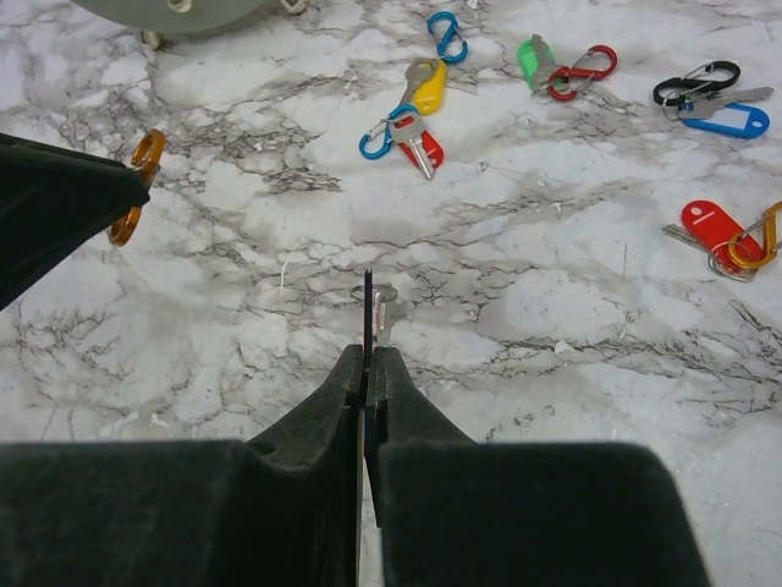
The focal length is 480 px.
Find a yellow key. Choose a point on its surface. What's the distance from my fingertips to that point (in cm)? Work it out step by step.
Where the fingertips would meet: at (371, 355), depth ≈ 14.9 cm
Yellow key: at (428, 98), depth ≈ 35.5 cm
Ahead = object depth − fingertip depth = 35.5 − 14.9 = 20.6 cm
Right of the fingertips ≈ 3.3 cm
Down from the fingertips ≈ -16.4 cm
Distance = √(ahead² + right² + down²) = √(20.6² + 3.3² + (-16.4)²) = 26.5 cm
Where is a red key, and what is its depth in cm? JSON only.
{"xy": [704, 219], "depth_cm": 27.6}
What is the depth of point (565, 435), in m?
0.263
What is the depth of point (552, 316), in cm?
28.5
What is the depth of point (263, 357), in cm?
32.8
